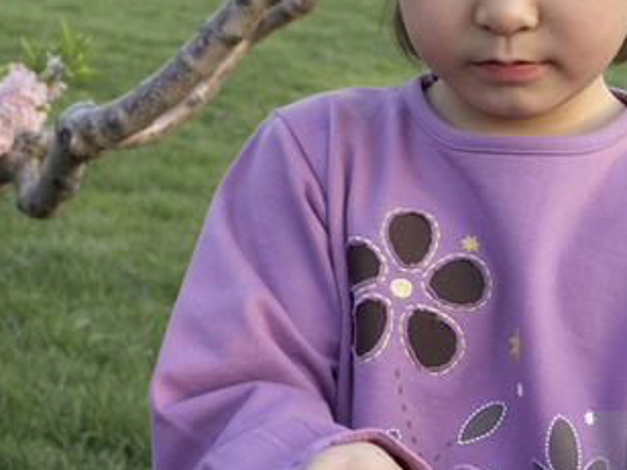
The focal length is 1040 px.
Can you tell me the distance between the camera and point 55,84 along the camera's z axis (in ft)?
8.25

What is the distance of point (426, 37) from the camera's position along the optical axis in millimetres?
1083

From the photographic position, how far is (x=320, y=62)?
1157 cm

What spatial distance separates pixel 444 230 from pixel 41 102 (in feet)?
4.75

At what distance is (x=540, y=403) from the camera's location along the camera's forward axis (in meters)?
1.13

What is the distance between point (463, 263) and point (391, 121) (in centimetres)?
20

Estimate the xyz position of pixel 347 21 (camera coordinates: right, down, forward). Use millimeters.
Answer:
(488, -3126, 15032)

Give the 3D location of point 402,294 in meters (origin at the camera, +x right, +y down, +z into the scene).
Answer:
(0.10, 0.07, 1.17)

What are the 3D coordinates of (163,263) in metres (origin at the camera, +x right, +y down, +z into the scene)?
(-0.81, 0.15, 5.61)

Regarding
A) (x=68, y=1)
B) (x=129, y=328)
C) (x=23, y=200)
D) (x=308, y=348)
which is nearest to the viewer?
(x=308, y=348)

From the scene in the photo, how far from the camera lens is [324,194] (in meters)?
1.21

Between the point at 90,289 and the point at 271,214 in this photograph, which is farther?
the point at 90,289

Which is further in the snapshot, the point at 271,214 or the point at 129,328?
the point at 129,328

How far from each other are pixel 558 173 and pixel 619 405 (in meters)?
0.26

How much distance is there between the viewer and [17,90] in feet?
7.60

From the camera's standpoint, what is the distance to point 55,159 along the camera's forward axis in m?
2.09

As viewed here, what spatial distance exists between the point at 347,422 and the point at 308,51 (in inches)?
442

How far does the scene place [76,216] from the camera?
6403 mm

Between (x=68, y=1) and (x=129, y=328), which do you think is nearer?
(x=129, y=328)

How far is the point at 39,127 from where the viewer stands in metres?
2.48

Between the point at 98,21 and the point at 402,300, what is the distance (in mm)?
12515

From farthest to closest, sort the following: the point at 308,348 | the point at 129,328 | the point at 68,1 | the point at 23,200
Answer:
the point at 68,1
the point at 129,328
the point at 23,200
the point at 308,348

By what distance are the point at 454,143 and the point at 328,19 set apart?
46.7ft
